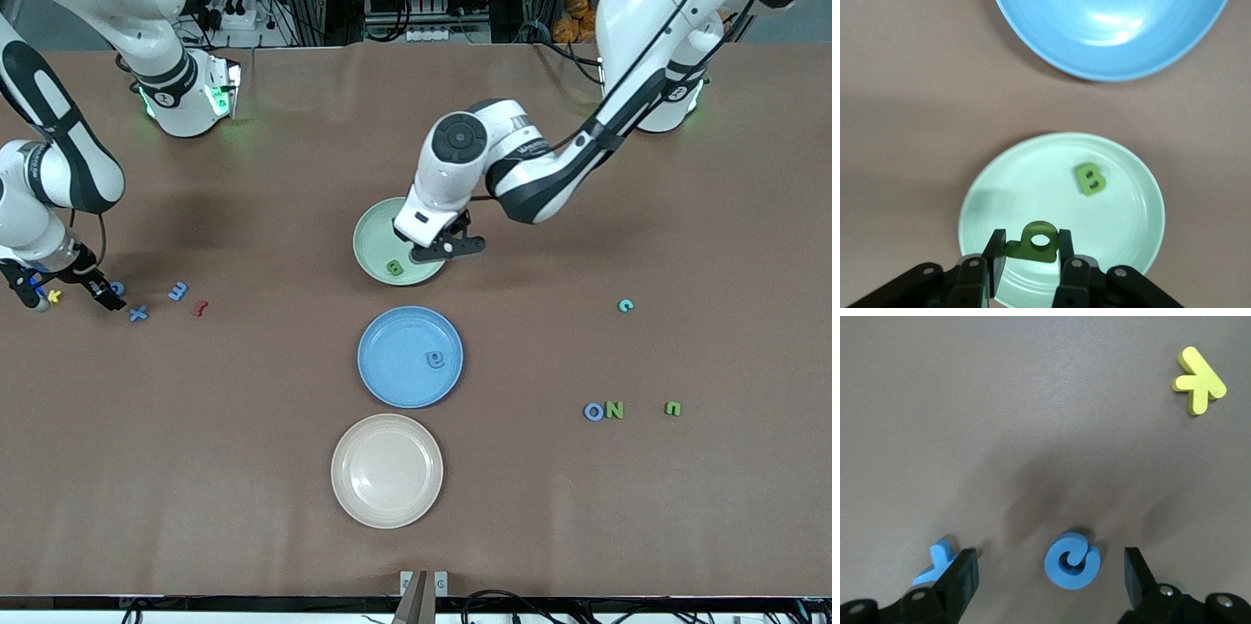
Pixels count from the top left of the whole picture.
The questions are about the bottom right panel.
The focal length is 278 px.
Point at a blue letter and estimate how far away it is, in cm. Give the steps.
Pixel: (1072, 559)
Opposite edges: (1052, 544), (1092, 580)
Size in the image = √((1092 - 1052)² + (580 - 544)²) = 54 px
True size ≈ 3.1 cm
Distance from the camera = focal length × true size / size in the image = 278 × 3.1 / 54 = 16.0 cm
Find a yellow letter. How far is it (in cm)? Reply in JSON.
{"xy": [1199, 388], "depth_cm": 15.2}
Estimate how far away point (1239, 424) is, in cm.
16.0
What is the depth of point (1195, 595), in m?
0.171
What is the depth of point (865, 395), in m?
0.161
